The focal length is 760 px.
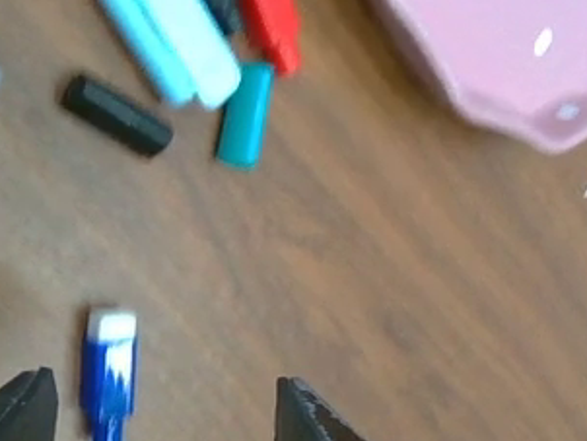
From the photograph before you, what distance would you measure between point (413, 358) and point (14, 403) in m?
0.20

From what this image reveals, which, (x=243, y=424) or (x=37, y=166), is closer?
(x=37, y=166)

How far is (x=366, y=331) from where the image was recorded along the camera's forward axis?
10.89 inches

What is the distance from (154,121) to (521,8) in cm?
16.1

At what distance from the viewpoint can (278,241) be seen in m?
0.25

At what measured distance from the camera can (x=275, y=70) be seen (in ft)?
0.78

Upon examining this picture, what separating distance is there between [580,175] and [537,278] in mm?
50

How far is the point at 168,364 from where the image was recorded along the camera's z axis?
22.9 centimetres

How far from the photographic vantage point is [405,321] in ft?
0.94

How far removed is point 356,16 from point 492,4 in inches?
2.27

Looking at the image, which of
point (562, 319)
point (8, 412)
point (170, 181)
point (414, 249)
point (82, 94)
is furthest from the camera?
point (562, 319)

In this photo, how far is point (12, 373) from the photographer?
0.20 metres

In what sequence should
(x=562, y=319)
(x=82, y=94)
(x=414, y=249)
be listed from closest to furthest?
1. (x=82, y=94)
2. (x=414, y=249)
3. (x=562, y=319)

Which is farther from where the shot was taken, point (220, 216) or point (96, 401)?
point (220, 216)

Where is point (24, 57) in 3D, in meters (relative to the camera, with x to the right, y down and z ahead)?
(-0.072, -0.043, 0.197)

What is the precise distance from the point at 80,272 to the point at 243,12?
0.09 m

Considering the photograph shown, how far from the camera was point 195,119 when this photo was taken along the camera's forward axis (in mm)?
229

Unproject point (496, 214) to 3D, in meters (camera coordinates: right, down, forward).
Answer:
(0.080, -0.002, 0.314)

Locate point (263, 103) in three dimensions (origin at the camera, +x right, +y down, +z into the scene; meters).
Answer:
(-0.010, -0.035, 0.231)

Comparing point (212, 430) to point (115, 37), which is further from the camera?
point (212, 430)

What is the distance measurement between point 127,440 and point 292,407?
0.12 m

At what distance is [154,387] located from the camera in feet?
0.74

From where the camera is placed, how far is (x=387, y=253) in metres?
0.28
